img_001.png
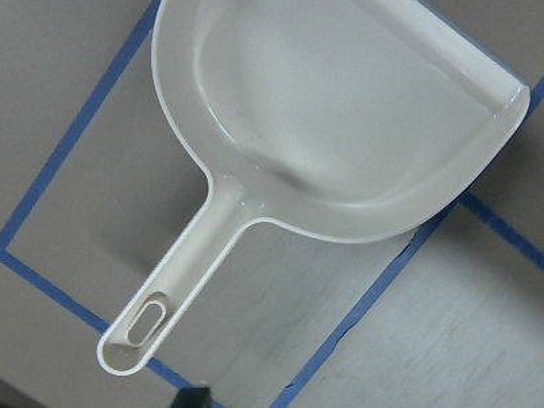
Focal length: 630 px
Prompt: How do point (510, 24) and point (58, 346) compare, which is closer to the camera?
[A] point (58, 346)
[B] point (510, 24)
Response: [B] point (510, 24)

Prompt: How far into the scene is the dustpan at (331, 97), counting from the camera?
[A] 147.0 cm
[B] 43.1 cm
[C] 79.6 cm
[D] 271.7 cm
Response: [B] 43.1 cm

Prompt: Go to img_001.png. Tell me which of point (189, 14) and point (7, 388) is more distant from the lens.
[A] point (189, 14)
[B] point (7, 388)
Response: [B] point (7, 388)

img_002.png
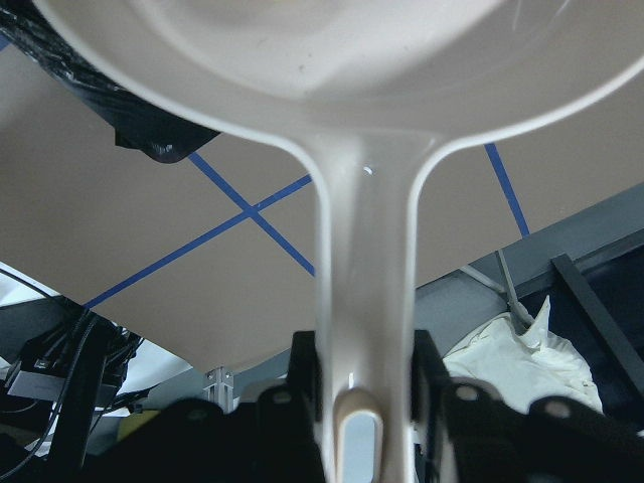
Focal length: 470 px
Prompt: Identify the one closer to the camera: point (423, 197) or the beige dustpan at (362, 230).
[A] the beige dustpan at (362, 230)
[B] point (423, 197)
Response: [A] the beige dustpan at (362, 230)

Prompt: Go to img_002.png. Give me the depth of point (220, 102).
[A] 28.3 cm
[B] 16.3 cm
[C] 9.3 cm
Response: [B] 16.3 cm

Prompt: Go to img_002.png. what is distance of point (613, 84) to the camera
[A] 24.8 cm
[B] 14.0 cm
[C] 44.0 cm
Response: [B] 14.0 cm

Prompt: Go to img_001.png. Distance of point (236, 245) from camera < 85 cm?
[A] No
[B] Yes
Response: [B] Yes

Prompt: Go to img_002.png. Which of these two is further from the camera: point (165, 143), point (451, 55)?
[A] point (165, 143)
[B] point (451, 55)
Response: [A] point (165, 143)

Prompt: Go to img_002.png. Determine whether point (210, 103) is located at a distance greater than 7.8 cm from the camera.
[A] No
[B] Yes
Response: [B] Yes

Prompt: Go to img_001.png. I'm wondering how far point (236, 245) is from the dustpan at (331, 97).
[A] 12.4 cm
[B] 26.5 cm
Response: [A] 12.4 cm

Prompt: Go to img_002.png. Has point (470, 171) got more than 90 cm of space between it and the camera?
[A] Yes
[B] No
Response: [B] No

